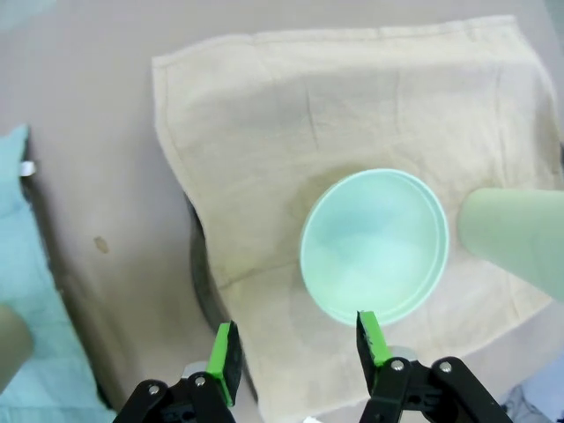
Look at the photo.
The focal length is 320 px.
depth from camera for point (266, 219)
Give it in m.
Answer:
0.240 m
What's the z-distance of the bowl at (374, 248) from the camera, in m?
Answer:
0.244 m
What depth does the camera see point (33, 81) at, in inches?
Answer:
7.4 in
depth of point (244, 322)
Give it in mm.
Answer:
247 mm
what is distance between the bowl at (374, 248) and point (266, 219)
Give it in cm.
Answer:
8.8 cm
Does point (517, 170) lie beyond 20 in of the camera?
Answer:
no
